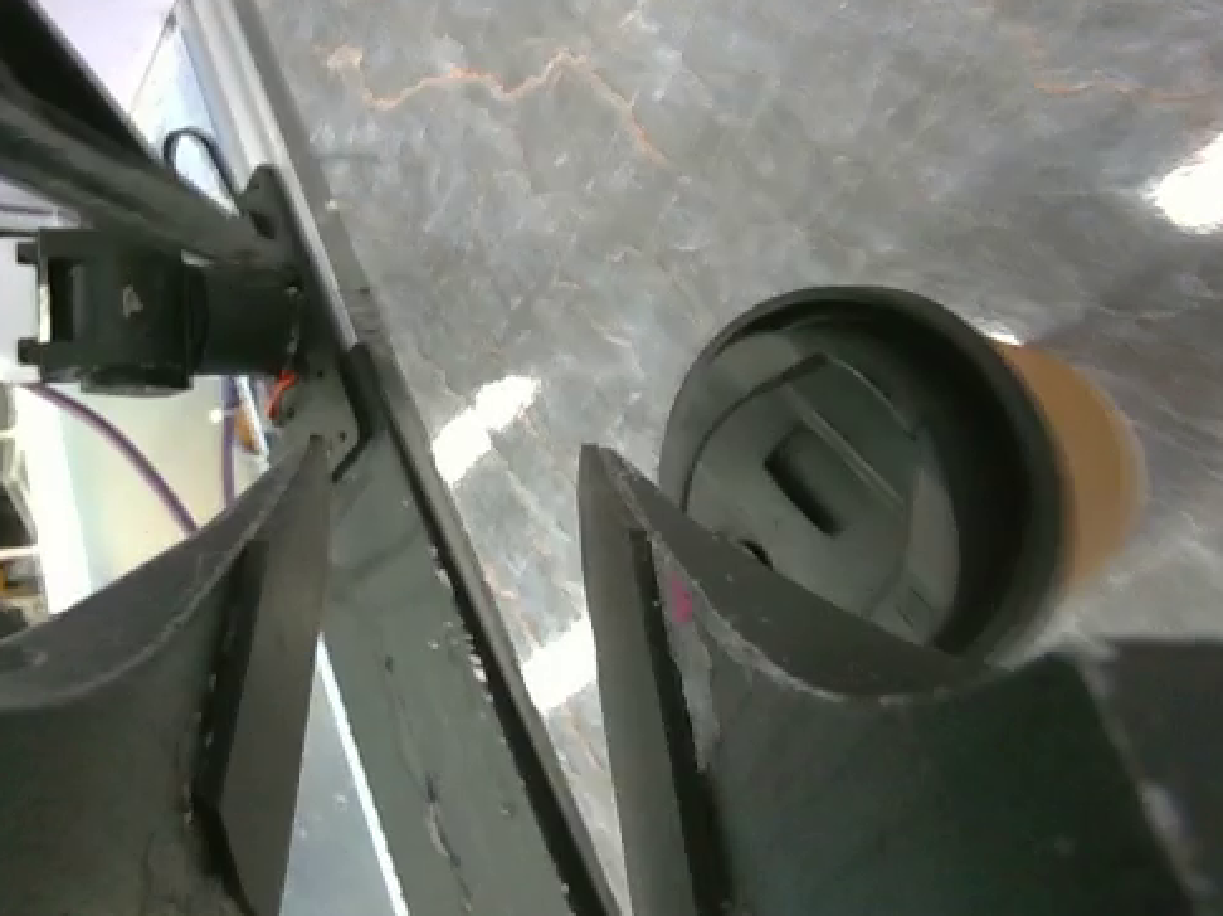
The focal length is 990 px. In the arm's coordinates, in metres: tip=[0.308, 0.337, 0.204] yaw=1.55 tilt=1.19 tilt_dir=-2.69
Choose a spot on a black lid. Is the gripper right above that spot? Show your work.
Black lid: pixel (859, 436)
Where the gripper would land: (761, 457)
Gap right in the image: about 0.022 m
Gap up in the image: about 0.004 m
Image right, in the arm's axes = (cos(yaw), sin(yaw)) = (cos(1.55), sin(1.55)) = (0.021, 1.000)
Image up, in the arm's axes = (-sin(yaw), cos(yaw)) = (-1.000, 0.021)
Move = gap right * image right + gap up * image up = 0.022 * (0.021, 1.000) + 0.004 * (-1.000, 0.021) = (-0.004, 0.022) m
Goal = tip + move = (0.308, 0.337) + (-0.004, 0.022) = (0.304, 0.359) m
Distance to move = sqrt((-0.004)^2 + 0.022^2) = 0.022 m
Lined up (within 0.02 m)? 0.022 >= 0.02, so no
